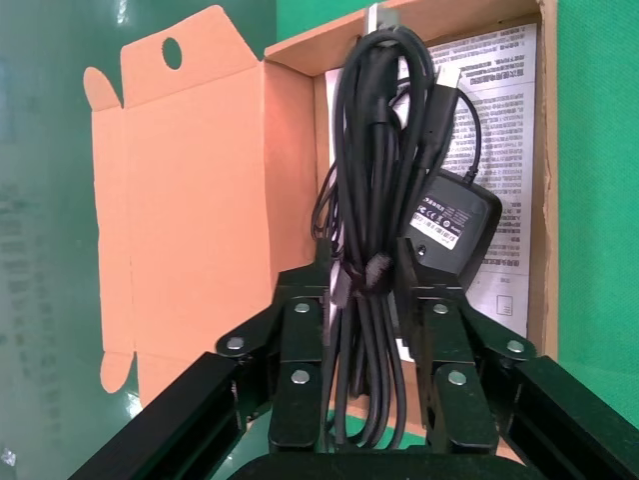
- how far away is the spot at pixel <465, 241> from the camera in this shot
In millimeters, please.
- Roughly 227 mm
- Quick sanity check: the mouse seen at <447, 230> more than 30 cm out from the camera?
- No
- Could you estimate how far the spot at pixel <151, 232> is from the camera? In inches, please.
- Roughly 15.5 in
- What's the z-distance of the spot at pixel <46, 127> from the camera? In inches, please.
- Roughly 22.7 in
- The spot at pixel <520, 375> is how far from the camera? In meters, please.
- Roughly 0.096 m
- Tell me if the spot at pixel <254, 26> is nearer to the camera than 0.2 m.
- No
